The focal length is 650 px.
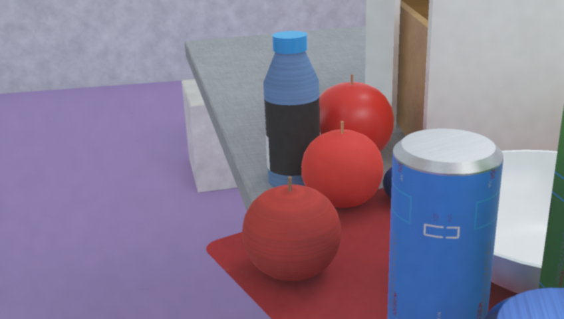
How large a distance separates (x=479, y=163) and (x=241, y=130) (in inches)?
18.12

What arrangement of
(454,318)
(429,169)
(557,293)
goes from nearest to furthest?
(557,293) < (429,169) < (454,318)

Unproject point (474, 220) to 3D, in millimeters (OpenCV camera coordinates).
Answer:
(91, 29, 310)

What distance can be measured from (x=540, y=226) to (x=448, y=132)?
21.0 centimetres

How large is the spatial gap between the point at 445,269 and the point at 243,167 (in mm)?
347

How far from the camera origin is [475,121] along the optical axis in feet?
1.941

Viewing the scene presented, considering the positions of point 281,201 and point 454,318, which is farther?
point 281,201

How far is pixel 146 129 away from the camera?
2.662 metres

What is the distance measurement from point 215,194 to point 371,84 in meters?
1.315

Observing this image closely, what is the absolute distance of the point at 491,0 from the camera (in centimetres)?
55.0

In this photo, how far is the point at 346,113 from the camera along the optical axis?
0.603m

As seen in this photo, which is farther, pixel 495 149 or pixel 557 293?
pixel 495 149

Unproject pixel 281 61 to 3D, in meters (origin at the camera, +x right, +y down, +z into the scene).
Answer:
(-0.001, -0.083, 0.555)

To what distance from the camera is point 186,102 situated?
2.107 metres

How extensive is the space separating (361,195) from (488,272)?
0.204 m

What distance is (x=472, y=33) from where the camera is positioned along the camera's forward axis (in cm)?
56.0

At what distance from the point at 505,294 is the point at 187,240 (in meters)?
1.448

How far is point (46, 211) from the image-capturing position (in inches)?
79.23

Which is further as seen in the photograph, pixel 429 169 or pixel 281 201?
pixel 281 201

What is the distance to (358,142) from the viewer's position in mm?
529

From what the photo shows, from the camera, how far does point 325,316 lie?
41.7 cm

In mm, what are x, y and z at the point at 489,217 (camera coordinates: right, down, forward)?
(100, 28, 315)

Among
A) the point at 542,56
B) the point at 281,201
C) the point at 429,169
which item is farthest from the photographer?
the point at 542,56
